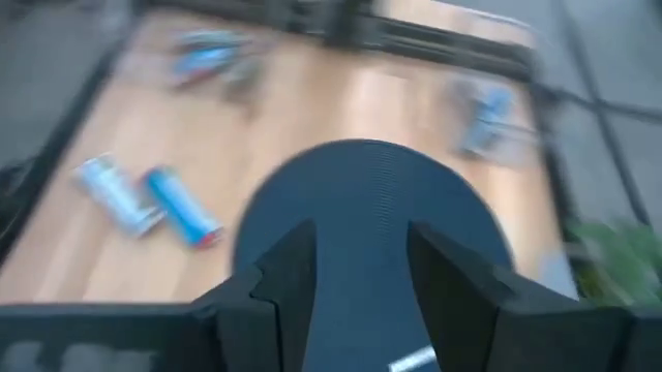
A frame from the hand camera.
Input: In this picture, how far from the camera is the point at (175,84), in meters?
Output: 0.514 meters
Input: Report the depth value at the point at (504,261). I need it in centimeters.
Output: 46.7 centimeters
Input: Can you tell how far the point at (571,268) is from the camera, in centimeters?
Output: 41.8 centimeters
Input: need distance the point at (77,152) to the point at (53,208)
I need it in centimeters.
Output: 8.2 centimeters
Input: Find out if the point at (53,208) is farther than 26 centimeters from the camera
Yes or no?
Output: yes
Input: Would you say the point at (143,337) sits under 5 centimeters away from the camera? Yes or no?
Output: yes
